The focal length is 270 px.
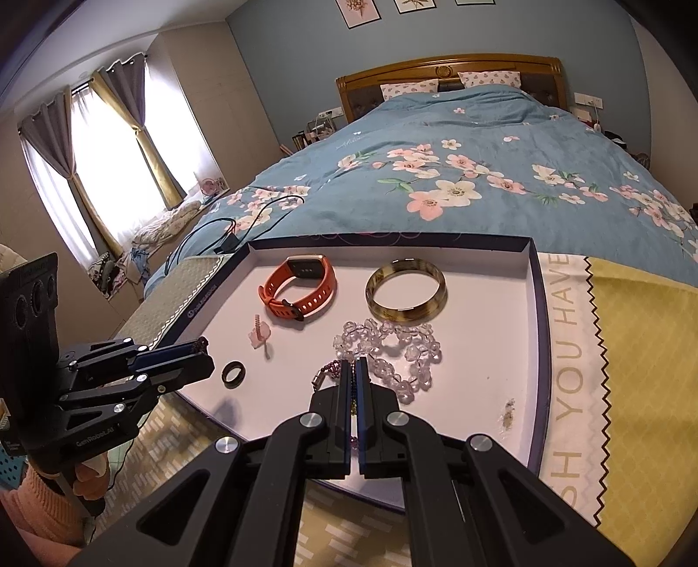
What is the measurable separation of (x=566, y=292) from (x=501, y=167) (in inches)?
21.49

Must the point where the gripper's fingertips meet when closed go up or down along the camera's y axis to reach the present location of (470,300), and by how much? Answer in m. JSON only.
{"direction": "up", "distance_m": 0.037}

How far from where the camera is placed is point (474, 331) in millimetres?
162

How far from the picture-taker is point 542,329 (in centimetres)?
12.1

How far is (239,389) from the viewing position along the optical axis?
18.6cm

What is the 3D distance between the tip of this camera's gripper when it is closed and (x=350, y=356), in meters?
0.047

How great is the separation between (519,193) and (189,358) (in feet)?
1.807

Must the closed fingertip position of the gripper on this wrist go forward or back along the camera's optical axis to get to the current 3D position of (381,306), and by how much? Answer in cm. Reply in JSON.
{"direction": "forward", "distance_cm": 6.0}

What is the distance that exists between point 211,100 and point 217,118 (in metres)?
0.215

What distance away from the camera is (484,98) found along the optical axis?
43.60 inches

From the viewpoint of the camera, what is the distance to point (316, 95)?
192.9 centimetres

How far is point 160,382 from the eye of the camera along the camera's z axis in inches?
4.84

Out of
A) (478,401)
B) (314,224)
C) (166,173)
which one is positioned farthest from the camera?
(166,173)

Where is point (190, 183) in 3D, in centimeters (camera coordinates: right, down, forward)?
(-157.7, -116.9, 212.0)

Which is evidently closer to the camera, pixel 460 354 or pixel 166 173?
pixel 460 354

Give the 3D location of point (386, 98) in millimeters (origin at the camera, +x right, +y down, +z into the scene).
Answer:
(265, -1505, 1548)

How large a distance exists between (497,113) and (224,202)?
1422mm

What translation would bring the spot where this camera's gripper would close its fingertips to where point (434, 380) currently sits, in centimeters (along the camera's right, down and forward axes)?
(4.9, 1.0, 1.9)

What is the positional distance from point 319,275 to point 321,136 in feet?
7.838

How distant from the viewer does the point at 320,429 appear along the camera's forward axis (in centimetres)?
7.4

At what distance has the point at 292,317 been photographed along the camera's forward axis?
0.218m

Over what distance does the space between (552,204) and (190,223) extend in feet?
7.621

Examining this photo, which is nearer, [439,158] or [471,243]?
[471,243]

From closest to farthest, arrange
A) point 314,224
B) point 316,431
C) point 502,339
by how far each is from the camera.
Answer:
point 316,431
point 502,339
point 314,224

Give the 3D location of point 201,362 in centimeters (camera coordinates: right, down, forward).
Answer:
(-9.4, 3.8, 14.7)

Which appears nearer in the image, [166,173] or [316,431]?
[316,431]

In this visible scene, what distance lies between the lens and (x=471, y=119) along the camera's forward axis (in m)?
0.972
